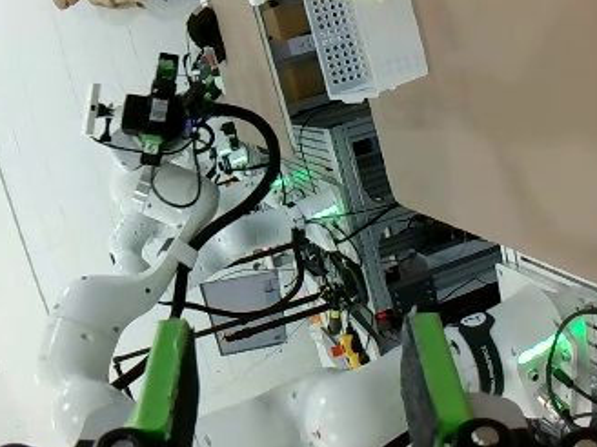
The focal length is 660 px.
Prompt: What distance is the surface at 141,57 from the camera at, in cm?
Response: 410.4 cm.

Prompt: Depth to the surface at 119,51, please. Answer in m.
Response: Estimated at 4.042 m.

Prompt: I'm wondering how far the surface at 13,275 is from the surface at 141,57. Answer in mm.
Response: approx 1630 mm

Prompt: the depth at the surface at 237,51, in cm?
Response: It's roughly 212.3 cm from the lens.

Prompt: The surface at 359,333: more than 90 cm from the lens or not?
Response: yes

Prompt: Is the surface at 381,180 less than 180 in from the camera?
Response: yes

